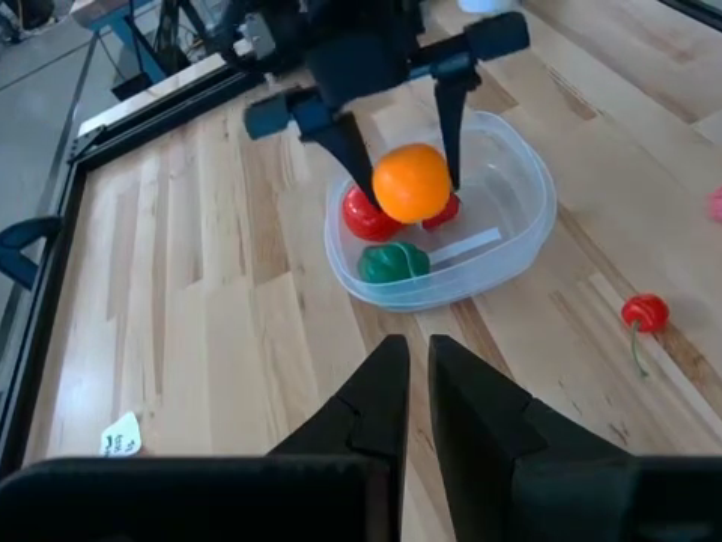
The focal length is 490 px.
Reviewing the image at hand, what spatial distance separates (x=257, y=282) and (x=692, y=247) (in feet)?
1.131

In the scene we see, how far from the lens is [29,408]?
0.450m

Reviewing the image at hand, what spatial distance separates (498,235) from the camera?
1.235ft

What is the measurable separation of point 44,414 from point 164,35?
5.309ft

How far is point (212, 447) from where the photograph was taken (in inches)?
14.21

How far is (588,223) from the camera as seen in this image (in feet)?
1.164

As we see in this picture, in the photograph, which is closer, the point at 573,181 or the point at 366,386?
the point at 366,386

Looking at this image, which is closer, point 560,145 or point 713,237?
point 713,237

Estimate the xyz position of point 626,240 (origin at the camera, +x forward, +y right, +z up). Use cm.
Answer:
(33.5, 18.8, 2.2)

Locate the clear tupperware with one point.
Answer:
(525, 211)

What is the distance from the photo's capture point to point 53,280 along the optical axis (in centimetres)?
55.8

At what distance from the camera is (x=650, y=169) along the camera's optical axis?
0.364 metres

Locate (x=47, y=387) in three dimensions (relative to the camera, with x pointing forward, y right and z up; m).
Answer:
(0.467, -0.296, -0.110)

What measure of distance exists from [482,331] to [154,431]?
0.268m

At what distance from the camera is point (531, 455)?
5.7cm

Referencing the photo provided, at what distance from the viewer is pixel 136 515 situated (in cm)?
3.7

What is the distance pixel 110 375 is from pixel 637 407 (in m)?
0.423
